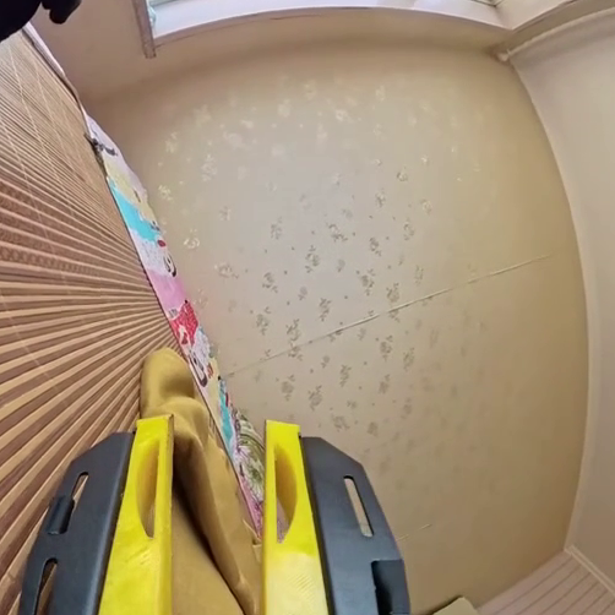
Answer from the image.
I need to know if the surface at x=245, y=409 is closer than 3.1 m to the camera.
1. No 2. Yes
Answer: 2. Yes
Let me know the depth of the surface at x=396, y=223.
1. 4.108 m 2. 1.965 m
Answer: 2. 1.965 m
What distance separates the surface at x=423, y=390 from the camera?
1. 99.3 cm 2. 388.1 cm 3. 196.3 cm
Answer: 3. 196.3 cm
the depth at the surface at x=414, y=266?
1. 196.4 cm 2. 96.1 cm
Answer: 1. 196.4 cm
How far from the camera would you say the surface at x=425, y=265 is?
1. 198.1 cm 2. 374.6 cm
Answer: 1. 198.1 cm
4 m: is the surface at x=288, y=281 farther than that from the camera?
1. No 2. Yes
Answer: 1. No
